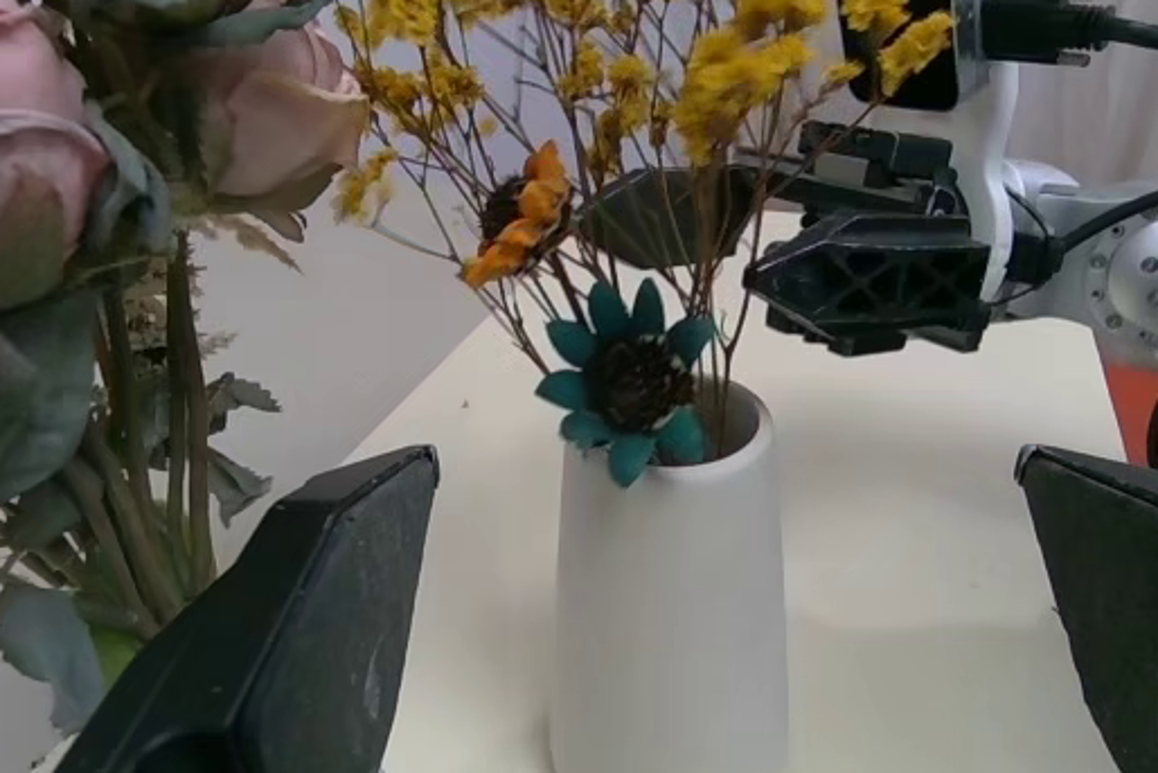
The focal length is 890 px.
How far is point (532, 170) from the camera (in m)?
0.200
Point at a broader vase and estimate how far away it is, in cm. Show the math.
Position in the image: (672, 690)
Opposite edges: (557, 615), (785, 615)
Size in pixels = 785 - 557 = 228 px
Physical size ≈ 6.7 cm
Distance = focal length × physical size / size in pixels = 890 × 6.7 / 228 = 26.2 cm
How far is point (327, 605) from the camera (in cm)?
7.0
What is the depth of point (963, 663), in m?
0.338
